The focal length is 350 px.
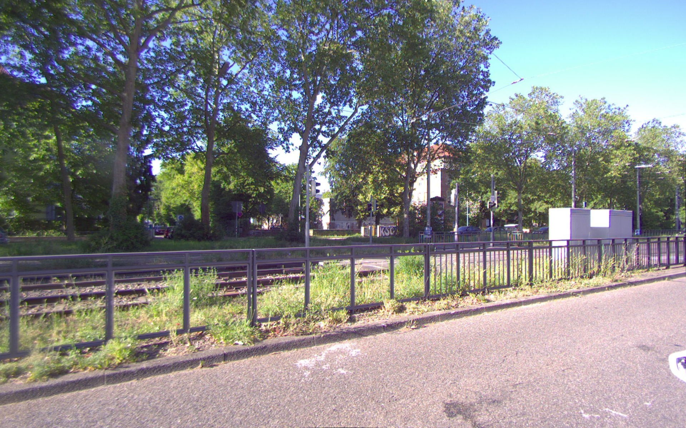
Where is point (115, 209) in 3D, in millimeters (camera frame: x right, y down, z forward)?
(-11337, -322, 17371)

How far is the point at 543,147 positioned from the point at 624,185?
1859 centimetres

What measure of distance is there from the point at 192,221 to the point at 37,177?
1549cm

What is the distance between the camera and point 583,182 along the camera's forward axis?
148 ft

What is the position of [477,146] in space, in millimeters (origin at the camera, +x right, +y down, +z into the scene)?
(15631, -7987, 41624)

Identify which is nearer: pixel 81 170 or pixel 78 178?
pixel 81 170

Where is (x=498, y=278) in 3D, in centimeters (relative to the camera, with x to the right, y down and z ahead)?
(318, 124, 733)

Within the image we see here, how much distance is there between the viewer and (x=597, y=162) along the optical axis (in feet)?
151

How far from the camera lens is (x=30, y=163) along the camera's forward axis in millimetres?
28325

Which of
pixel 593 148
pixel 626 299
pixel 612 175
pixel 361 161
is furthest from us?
pixel 612 175

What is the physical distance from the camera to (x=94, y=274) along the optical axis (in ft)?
30.2

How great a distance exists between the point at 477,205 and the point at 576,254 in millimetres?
59313

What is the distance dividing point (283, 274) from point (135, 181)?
1655 inches

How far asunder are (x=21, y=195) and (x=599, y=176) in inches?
2420

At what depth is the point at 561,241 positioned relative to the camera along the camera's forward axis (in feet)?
28.3

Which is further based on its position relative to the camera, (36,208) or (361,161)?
(36,208)

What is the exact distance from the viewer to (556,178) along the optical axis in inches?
1818

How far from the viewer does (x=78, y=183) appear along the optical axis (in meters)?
29.5

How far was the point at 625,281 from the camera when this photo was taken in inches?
326

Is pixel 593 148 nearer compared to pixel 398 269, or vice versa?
pixel 398 269

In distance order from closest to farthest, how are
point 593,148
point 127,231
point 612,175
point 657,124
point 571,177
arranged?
point 127,231 → point 571,177 → point 593,148 → point 612,175 → point 657,124

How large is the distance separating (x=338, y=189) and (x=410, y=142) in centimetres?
3528

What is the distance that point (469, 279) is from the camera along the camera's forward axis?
649 centimetres
